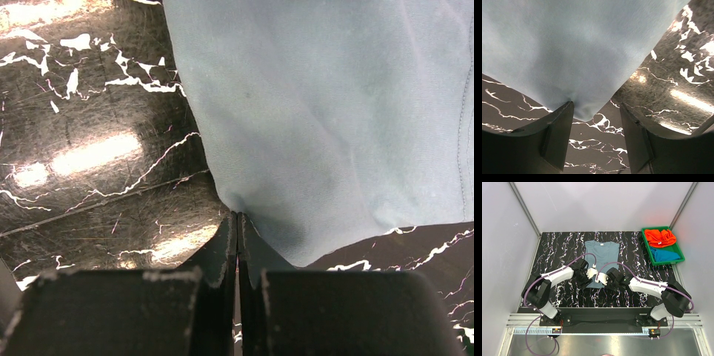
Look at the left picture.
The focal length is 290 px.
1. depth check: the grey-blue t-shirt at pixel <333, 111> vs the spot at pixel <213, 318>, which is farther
The grey-blue t-shirt at pixel <333, 111>
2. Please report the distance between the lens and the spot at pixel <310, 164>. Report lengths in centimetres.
17.5 centimetres
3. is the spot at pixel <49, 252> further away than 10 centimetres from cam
Yes
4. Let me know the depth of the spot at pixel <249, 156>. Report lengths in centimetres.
16.7 centimetres
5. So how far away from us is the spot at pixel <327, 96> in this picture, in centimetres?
17.4 centimetres
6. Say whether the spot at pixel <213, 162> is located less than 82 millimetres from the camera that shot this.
No
